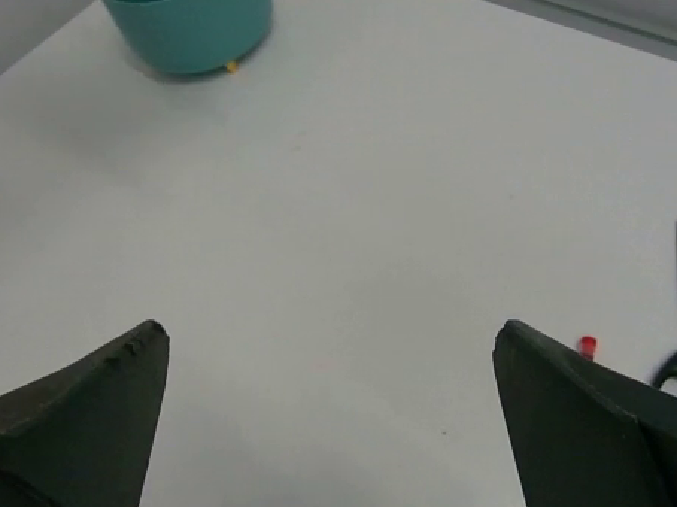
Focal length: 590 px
Q: From the tips of the fingers, how far forward along the approach axis is the teal organiser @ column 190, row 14?
1) 38 cm
2) 18 cm
A: 1) 38 cm
Q: In which direction and by how much should the end effector translate sideways to align with the teal organiser?
1) 12 cm to the left
2) 12 cm to the right
A: 1) 12 cm to the left
